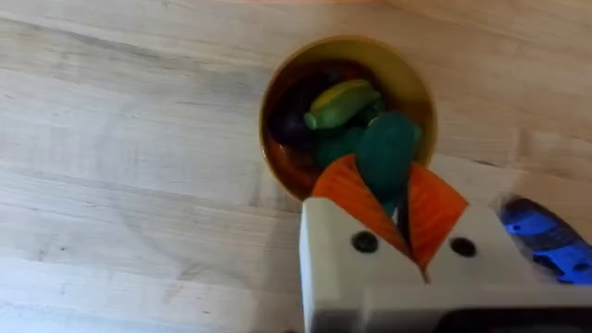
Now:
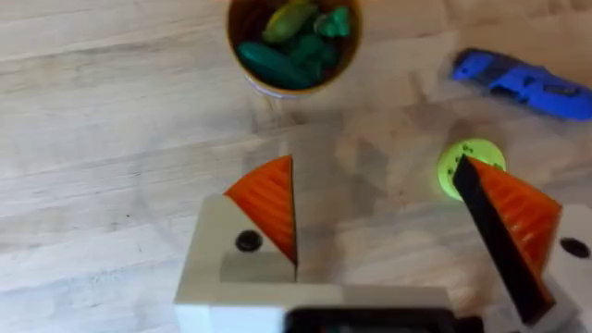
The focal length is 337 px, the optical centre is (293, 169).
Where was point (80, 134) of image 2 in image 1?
[40, 134]
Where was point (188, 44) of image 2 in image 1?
[211, 74]
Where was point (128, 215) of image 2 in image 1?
[63, 249]
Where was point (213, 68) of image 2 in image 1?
[230, 113]
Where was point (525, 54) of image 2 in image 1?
[584, 222]
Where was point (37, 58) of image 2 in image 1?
[18, 23]
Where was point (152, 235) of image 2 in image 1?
[84, 283]
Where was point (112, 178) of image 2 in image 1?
[60, 200]
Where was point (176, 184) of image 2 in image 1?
[135, 233]
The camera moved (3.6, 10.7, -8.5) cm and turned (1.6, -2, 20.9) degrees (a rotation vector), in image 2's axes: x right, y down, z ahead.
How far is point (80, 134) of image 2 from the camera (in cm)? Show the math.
Match in image 1: (40, 134)
Lens distortion: small
With the camera's turn undone = (40, 134) rotated by (-1.6, 2, -20.9) degrees = (63, 232)
Shift in y = 232 − 134 = 98 px
Pixels from centre = 232 − 169 = 63 px
Depth = (focal length × move down − pixels from centre × move ahead) ÷ shift = (337 × 10.7 − 63 × (-8.5)) ÷ 98 = (3605.9 − (-535.5)) ÷ 98 = 4141.4 ÷ 98 = 42.3 cm
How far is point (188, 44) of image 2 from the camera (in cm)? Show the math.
Match in image 1: (211, 74)
Lens distortion: small
With the camera's turn undone = (211, 74) rotated by (-1.6, 2, -20.9) degrees = (197, 117)
Shift in y = 117 − 44 = 73 px
Pixels from centre = 117 − 169 = -52 px
Depth = (focal length × move down − pixels from centre × move ahead) ÷ shift = (337 × 10.7 − (-52) × (-8.5)) ÷ 73 = (3605.9 − 442) ÷ 73 = 3163.9 ÷ 73 = 43.3 cm
